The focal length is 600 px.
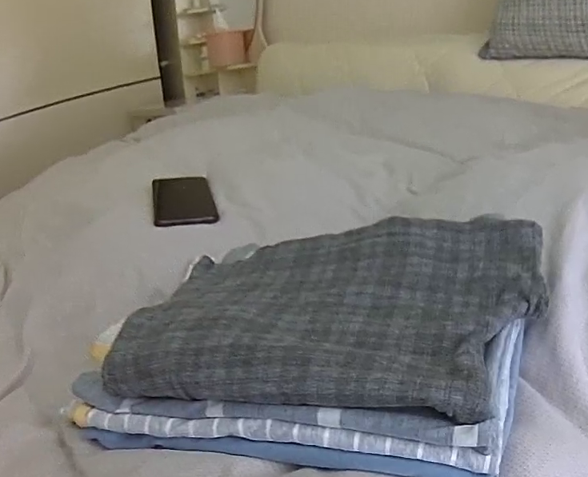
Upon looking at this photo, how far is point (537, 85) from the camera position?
0.967 m

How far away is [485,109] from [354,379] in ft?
2.376

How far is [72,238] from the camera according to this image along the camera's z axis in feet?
2.276

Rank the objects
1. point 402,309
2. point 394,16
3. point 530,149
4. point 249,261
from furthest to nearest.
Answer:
point 394,16 > point 530,149 > point 249,261 > point 402,309

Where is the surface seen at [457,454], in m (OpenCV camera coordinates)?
(0.091, 0.120, 0.310)

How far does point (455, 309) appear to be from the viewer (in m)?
0.402

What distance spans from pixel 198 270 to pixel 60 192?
0.477 meters

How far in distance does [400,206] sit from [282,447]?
397mm

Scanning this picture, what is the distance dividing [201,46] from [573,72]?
1.663 meters

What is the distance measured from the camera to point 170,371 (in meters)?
0.378

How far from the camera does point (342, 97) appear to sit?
3.662ft

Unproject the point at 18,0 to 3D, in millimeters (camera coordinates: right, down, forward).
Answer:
(-1095, -983, 2049)

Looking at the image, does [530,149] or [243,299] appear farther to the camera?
[530,149]

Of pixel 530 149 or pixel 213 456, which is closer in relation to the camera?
pixel 213 456

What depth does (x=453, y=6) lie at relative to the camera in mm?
1280

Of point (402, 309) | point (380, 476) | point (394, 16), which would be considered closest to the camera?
point (380, 476)

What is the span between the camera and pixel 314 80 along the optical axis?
148.5cm

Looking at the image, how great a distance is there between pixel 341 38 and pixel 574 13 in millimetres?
815

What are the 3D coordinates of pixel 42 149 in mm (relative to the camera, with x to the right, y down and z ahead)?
(-1003, -393, 2228)

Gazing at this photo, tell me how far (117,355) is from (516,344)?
0.285 m

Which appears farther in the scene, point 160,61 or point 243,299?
point 160,61

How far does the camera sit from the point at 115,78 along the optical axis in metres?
2.340

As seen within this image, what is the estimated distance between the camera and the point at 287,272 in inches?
18.86
